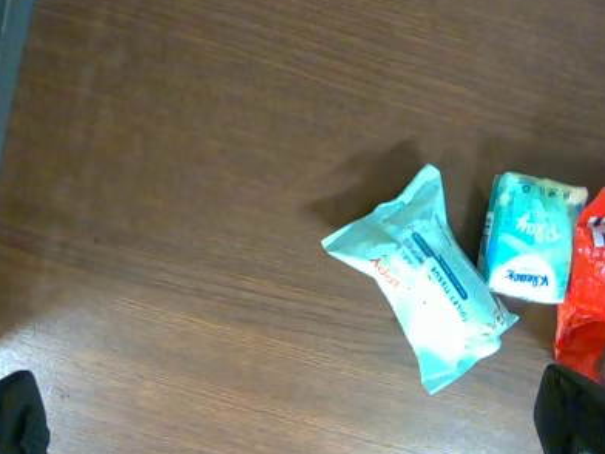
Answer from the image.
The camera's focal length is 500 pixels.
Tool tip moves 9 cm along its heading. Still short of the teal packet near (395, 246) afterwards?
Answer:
yes
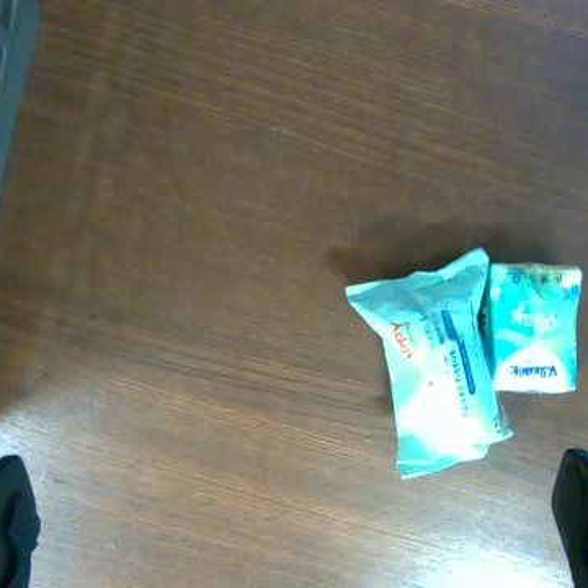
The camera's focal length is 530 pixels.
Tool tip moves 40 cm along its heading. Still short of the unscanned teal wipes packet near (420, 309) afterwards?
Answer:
no
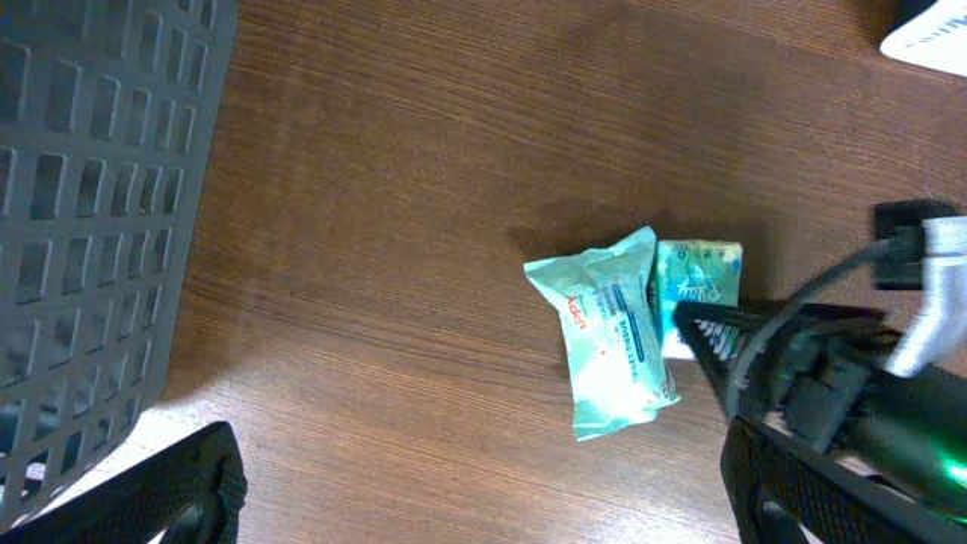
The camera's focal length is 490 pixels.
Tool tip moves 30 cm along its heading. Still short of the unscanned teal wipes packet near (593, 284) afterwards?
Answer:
no
